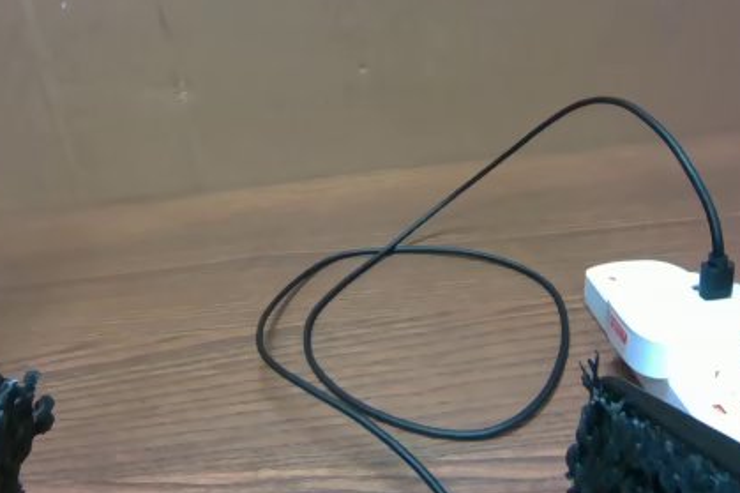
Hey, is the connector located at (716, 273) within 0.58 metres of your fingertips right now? yes
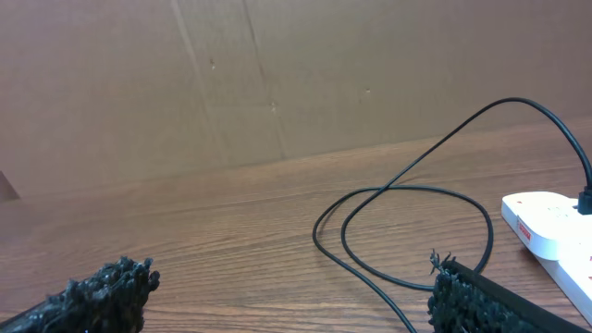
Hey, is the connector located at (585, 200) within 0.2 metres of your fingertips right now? no
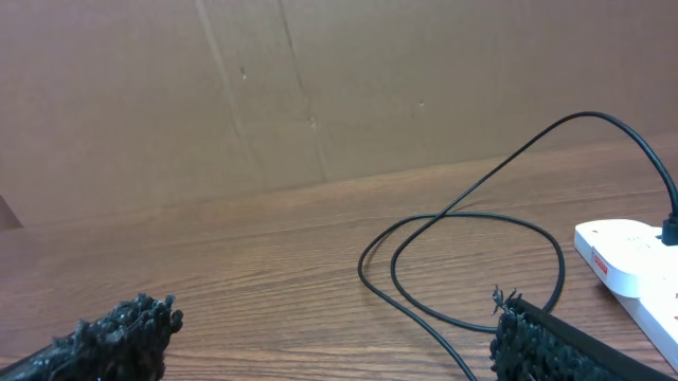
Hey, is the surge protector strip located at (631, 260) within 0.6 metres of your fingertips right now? yes
